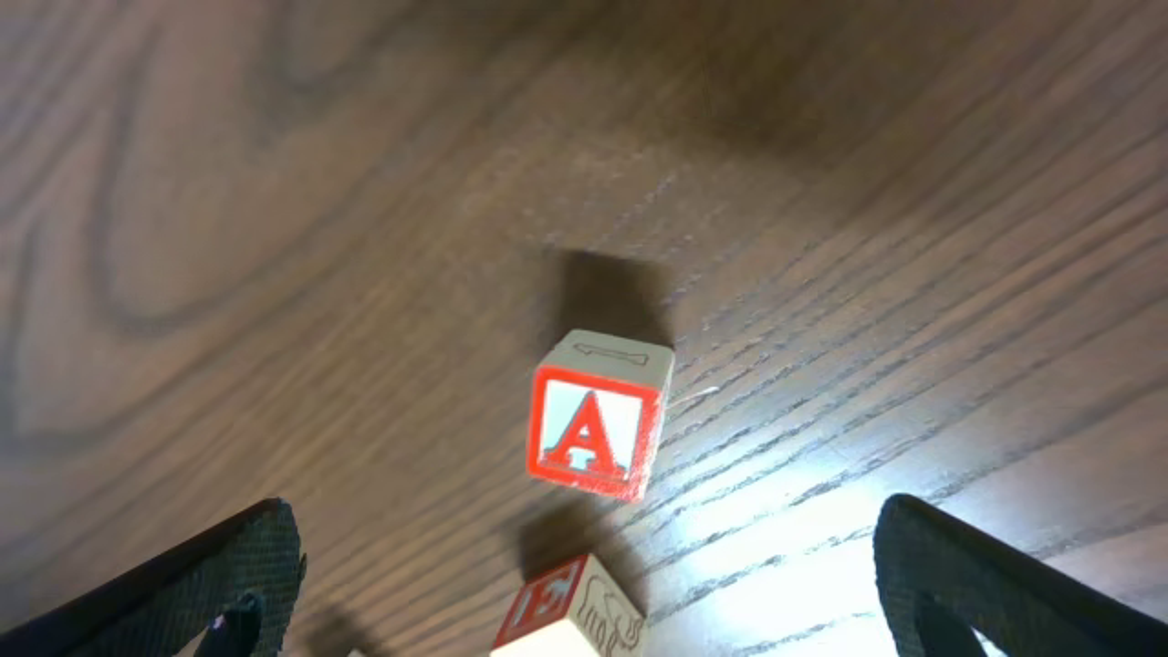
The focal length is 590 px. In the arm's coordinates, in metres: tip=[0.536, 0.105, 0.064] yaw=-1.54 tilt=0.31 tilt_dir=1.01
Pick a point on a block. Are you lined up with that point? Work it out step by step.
Block: at (603, 375)
Spot straight below the gripper: (627, 433)
Gap right in the picture ≈ -0.007 m
Gap up in the picture ≈ 0.013 m
Picture right, in the arm's axes = (cos(yaw), sin(yaw)) = (cos(-1.54), sin(-1.54)) = (0.031, -1.000)
Picture up, in the arm's axes = (-sin(yaw), cos(yaw)) = (1.000, 0.031)
Move = gap right * picture right + gap up * picture up = -0.007 * (0.031, -1.000) + 0.013 * (1.000, 0.031) = (0.013, 0.007) m
Goal = tip + move = (0.536, 0.105) + (0.013, 0.007) = (0.549, 0.112) m
Length of the move = sqrt(0.013^2 + 0.007^2) = 0.015 m
Lined up (within 0.02 m)? 0.015 < 0.02, so yes
